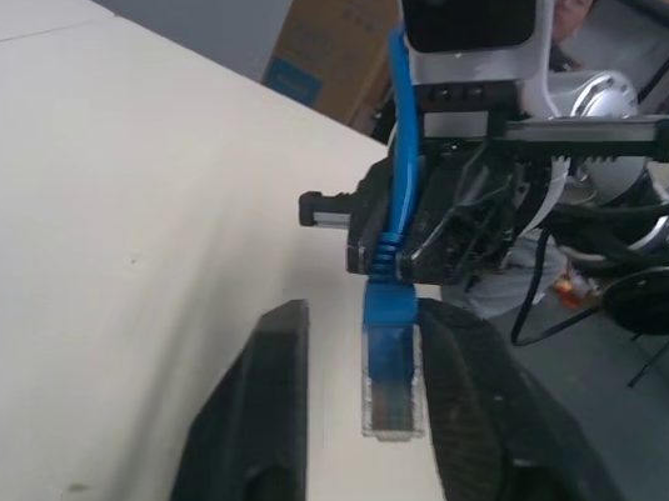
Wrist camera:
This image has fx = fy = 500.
What's the camera's distance to point column 602, row 191 in mm?
Answer:
280 mm or so.
Which sits further from the lens, point column 244, row 209 or point column 403, row 36?
Answer:
My answer is point column 244, row 209.
depth check: point column 392, row 399 beyond point column 116, row 356?
Answer:
no
Going by depth from the camera, is point column 498, row 59 the nearer one relative to point column 176, row 414?
Answer:
yes
dist point column 403, row 36 to point column 602, row 191 in mm?
Answer:
Estimated: 177 mm.
How far is point column 176, row 414 away from point column 498, row 59 in mm?
Answer:
Straight line: 175 mm.
